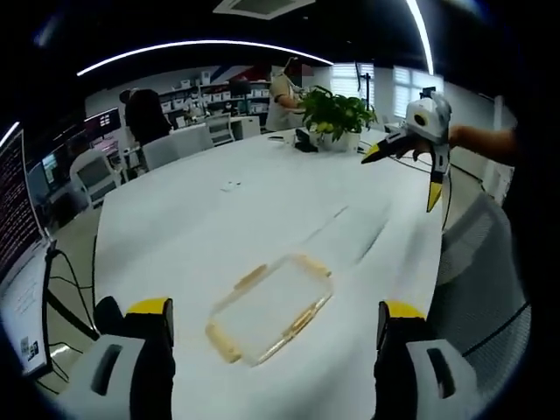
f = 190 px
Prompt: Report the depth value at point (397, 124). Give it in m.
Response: 2.736m

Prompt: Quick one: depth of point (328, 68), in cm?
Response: 460.4cm

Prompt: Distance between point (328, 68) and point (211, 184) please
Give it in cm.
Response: 660.3cm

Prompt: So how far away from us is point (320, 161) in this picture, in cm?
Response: 72.8cm

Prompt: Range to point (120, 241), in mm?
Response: 362mm

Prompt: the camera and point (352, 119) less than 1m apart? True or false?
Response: True

